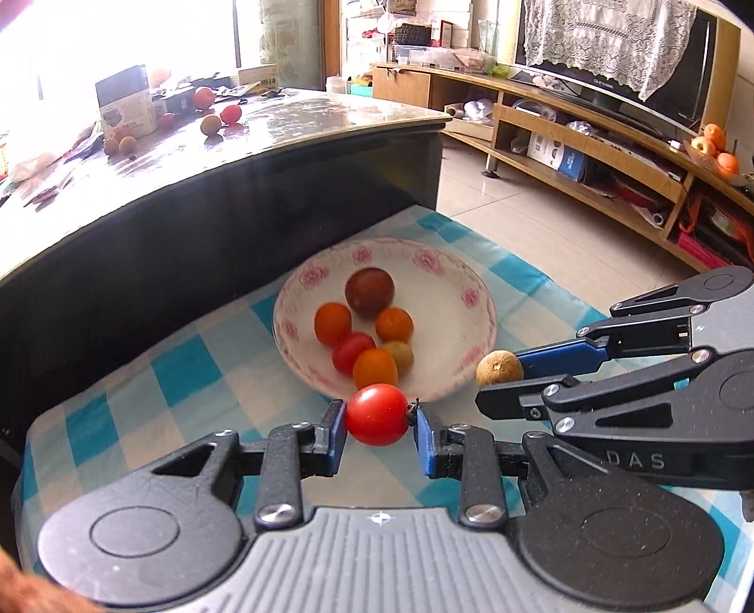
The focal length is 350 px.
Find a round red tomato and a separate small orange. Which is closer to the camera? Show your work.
Round red tomato: pixel (375, 411), depth ~ 13.7 cm
Separate small orange: pixel (394, 324), depth ~ 27.3 cm
Comparison: 13.7 < 27.3
Answer: round red tomato
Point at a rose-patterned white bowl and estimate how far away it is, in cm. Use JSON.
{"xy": [448, 303], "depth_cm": 31.3}
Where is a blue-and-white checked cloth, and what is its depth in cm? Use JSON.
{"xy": [218, 373], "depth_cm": 27.2}
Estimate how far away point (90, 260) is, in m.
0.202
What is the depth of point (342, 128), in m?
0.285
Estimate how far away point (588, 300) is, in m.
0.770
